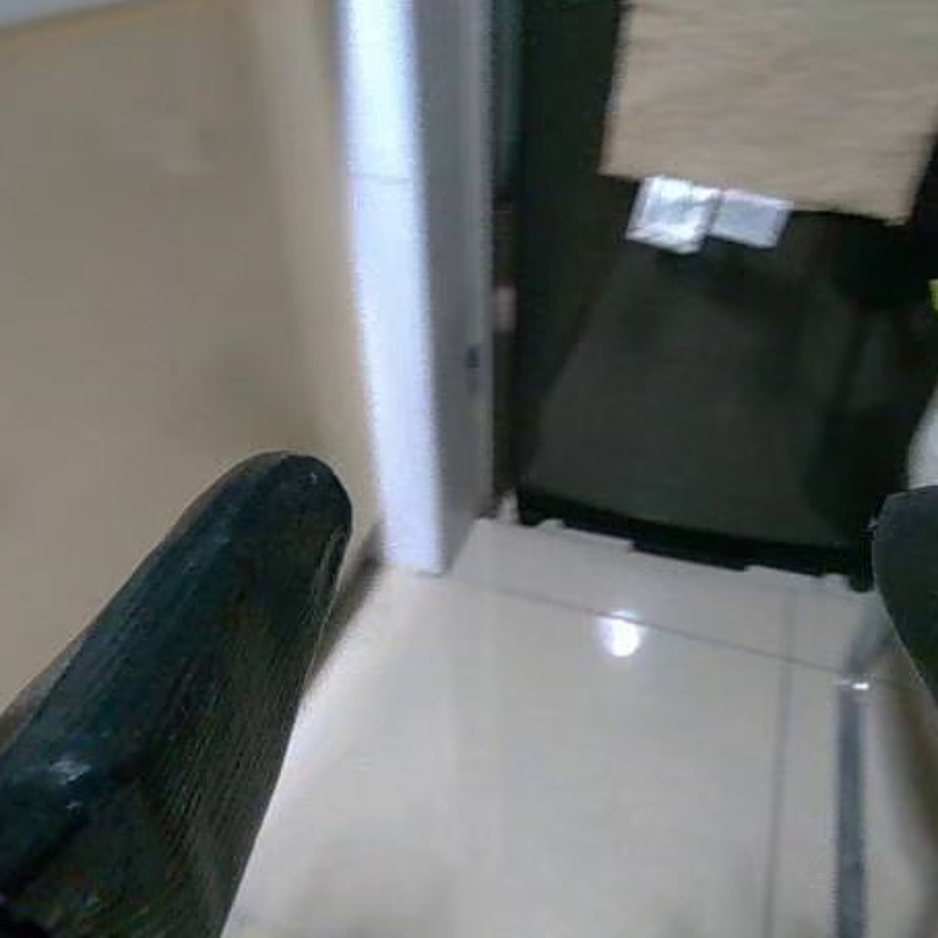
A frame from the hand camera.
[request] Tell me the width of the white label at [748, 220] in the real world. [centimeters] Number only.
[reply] 6.6
